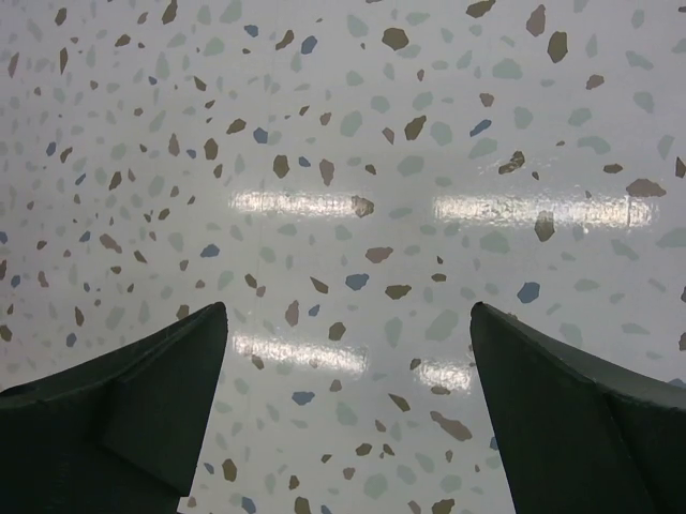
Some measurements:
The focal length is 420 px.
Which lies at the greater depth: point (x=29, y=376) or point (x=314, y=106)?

Point (x=29, y=376).

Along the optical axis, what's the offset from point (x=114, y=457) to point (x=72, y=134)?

Around 33.8 cm.

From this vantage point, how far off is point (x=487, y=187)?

Around 29.0 cm.

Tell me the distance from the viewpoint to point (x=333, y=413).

Around 32.4 cm.

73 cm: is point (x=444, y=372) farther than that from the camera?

No.

